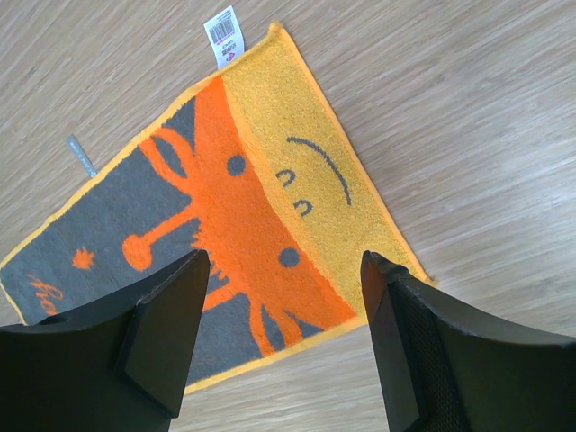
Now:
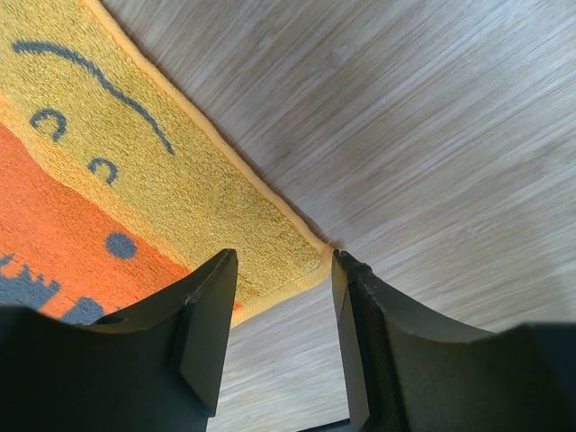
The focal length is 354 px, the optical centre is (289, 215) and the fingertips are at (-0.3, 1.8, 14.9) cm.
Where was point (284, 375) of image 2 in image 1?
[345, 404]
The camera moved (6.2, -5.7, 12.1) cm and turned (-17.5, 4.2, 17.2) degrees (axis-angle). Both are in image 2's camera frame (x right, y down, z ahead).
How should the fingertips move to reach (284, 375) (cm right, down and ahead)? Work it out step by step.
In image 1: (345, 404)
Lens distortion: small
Corrected for the turn = (345, 404) rotated by (17.5, -4.2, -17.2) degrees = (347, 263)
Parallax in y = 263 − 375 = -112 px
Pixels from centre = 263 − 215 = 48 px
Depth = (focal length × move down − pixels from centre × move ahead) ÷ parallax = (354 × (-5.7) − 48 × 12.1) ÷ (-112) = (-2017.8 − 580.8) ÷ (-112) = -2598.6 ÷ (-112) = 23.2 cm
Right of the camera = (x − centre x) × depth ÷ focal length = (284 − 289) × 23.2 ÷ 354 = -0.3 cm
Down from the camera = (y − centre y) × depth ÷ focal length = (375 − 215) × 23.2 ÷ 354 = 10.5 cm
Offset = (right, down, depth) − fingertips = (-0.3, 10.5, 23.2) − (-0.3, 1.8, 14.9) = (0.0, 8.7, 8.3) cm
Between the fingers? no
